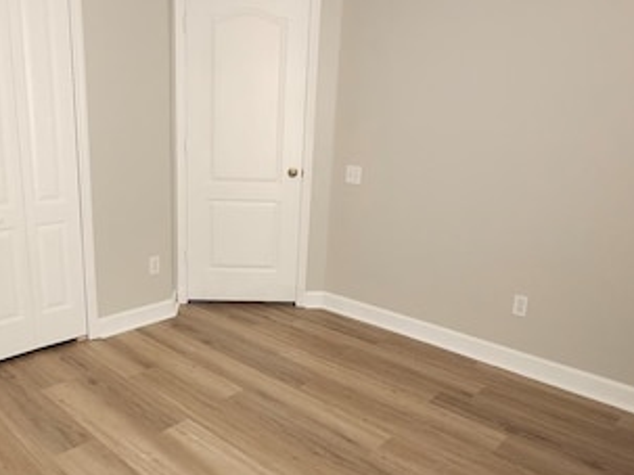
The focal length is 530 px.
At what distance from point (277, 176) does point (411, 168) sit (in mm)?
921

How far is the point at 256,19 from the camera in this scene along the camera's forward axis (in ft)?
11.5

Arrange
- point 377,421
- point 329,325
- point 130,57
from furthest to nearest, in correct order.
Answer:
1. point 329,325
2. point 130,57
3. point 377,421

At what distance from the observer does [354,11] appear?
350 centimetres

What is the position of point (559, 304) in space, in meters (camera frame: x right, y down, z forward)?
(1.26, 0.36, 2.97)

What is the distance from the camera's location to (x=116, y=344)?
10.1 feet

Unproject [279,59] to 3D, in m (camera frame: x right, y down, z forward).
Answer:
(-0.27, -1.17, 3.58)

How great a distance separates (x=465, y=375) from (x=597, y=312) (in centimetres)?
73

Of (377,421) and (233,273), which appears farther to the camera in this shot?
(233,273)

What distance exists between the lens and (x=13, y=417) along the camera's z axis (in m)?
2.25

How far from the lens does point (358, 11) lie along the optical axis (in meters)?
3.48

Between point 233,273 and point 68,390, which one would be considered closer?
point 68,390

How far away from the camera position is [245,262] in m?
3.84

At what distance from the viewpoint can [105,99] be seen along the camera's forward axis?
2.95m

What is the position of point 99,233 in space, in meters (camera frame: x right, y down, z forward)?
(-1.31, -0.02, 3.06)

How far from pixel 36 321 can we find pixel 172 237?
41.4 inches

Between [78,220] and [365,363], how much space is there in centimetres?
184

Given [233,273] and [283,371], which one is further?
[233,273]

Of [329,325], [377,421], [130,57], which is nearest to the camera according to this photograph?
[377,421]

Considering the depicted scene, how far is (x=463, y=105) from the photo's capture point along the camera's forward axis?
10.4 feet

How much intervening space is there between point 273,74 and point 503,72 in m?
1.43

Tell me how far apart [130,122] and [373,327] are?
80.2 inches

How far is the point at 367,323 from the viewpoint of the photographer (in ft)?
12.1
